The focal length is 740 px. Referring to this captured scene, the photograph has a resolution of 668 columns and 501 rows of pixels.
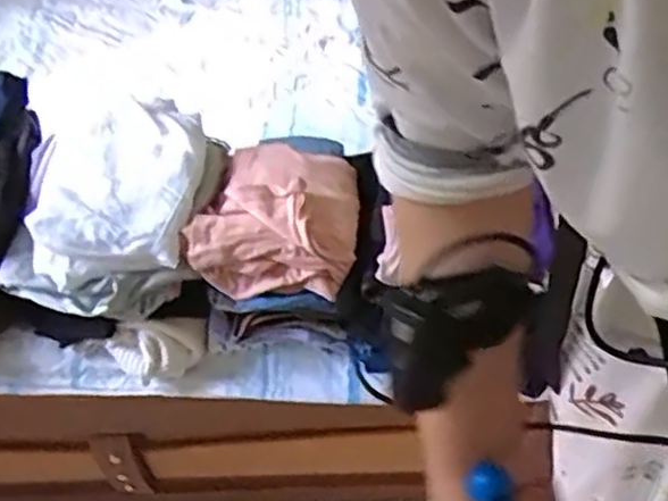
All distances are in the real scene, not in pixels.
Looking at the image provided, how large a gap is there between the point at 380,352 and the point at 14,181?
525 millimetres

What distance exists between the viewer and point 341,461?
1.149 meters

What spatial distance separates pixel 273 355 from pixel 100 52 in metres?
0.792

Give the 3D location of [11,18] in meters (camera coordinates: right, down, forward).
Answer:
(-0.649, -0.465, 1.503)

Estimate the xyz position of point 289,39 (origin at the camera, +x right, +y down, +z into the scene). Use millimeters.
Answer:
(-85, -397, 1413)

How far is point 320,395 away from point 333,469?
0.803 ft

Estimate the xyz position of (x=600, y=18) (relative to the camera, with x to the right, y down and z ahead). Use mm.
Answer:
(92, -80, 260)

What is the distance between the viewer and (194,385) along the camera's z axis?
98.0 cm

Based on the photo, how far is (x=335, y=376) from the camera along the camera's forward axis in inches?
38.33

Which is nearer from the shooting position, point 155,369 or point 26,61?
point 155,369

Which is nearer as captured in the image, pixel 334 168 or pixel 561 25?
pixel 561 25

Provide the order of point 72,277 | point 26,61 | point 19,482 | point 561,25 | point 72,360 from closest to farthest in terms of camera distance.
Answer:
point 561,25
point 72,277
point 72,360
point 19,482
point 26,61

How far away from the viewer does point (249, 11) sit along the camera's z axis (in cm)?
149.2

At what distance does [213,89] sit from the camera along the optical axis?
1348 mm

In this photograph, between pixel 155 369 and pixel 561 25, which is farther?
pixel 155 369

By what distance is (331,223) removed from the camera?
36.03 inches

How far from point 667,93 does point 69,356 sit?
2.893ft

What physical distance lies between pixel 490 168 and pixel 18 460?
96.7 centimetres

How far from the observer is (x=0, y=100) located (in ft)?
3.358

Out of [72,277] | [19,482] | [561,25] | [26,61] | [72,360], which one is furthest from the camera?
[26,61]

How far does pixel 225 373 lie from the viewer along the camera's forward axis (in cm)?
98.6

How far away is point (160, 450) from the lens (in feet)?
3.599

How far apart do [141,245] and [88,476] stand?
0.480 metres
